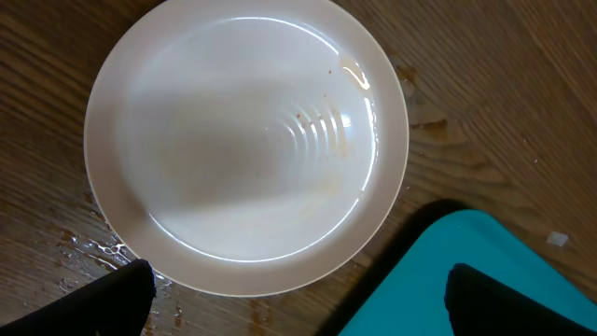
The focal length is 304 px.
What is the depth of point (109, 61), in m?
0.145
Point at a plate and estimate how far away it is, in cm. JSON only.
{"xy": [247, 140], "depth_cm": 19.4}
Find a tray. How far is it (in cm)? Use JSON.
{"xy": [439, 257], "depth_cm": 26.5}
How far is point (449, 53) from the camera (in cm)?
21.9
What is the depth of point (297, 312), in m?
0.249
